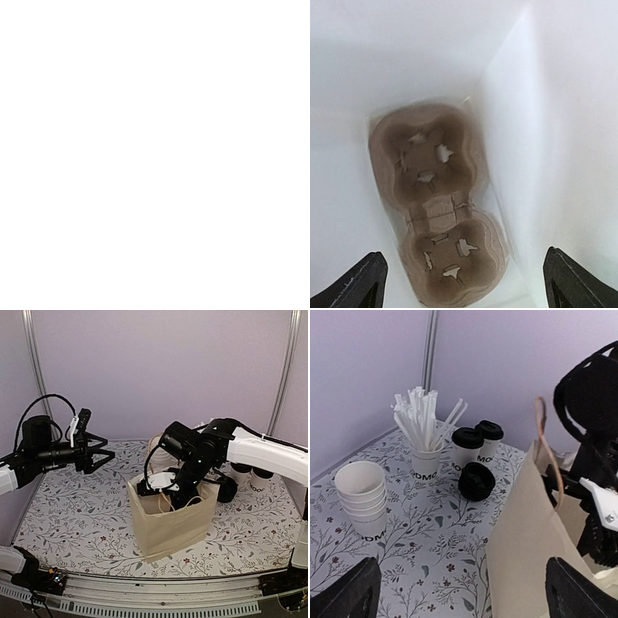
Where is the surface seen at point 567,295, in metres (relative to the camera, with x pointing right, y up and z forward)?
(0.043, -0.059, 0.071)

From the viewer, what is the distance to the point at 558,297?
7.7cm

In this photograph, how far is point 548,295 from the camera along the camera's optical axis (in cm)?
8.4

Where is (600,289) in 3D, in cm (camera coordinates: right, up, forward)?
(4.6, -4.6, 5.4)

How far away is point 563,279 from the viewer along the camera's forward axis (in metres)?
0.073

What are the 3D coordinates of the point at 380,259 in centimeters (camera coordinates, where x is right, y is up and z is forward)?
(-4.0, -5.1, 9.3)

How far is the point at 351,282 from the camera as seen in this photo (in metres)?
0.064

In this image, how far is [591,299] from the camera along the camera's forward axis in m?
0.052

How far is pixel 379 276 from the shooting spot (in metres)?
0.086

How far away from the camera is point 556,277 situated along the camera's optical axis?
0.260 ft

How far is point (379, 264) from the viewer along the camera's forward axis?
3.47 inches

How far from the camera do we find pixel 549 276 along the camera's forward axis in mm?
86
